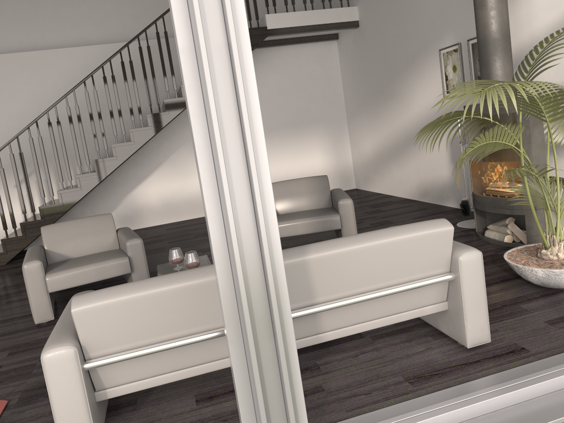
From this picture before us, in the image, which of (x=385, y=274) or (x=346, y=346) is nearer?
(x=385, y=274)

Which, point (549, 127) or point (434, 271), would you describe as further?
point (549, 127)

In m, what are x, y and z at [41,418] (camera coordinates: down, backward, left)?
(1.15, -2.49, 1.23)

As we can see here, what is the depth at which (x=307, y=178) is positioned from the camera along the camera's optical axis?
532 cm

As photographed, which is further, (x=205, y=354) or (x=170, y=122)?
(x=170, y=122)

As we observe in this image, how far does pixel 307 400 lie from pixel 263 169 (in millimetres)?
1253

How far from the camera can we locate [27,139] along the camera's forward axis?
24.8 feet

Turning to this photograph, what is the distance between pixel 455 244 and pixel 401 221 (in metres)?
3.21

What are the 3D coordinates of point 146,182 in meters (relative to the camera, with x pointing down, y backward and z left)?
(-0.17, -8.06, 2.23)

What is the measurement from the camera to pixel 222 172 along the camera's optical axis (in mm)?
1559

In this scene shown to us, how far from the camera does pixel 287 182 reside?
531 cm

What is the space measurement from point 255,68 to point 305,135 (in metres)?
1.46

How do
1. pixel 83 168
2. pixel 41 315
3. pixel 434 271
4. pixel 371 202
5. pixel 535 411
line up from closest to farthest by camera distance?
pixel 535 411 < pixel 434 271 < pixel 41 315 < pixel 371 202 < pixel 83 168

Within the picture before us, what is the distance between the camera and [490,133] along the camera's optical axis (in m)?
2.91

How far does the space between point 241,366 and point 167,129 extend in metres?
6.75

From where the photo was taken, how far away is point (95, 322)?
2032 mm

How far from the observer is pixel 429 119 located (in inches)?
247

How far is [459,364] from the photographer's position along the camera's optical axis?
2.42 meters

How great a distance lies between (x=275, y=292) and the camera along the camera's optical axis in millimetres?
1641

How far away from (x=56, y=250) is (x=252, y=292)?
342 centimetres

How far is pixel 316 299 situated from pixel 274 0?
19.9 ft

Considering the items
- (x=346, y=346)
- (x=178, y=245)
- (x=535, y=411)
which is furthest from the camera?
(x=178, y=245)

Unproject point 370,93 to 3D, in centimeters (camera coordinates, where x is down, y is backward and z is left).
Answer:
(-158, -777, -141)
